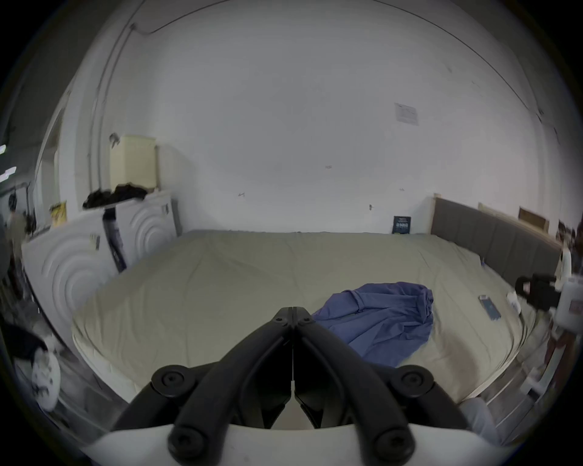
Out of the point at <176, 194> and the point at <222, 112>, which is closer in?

the point at <222, 112>

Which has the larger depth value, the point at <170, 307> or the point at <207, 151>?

the point at <207, 151>

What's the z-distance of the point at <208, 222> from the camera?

~134.4 cm

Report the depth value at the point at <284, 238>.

~108.5 cm

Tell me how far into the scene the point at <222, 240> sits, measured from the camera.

~103.6 cm

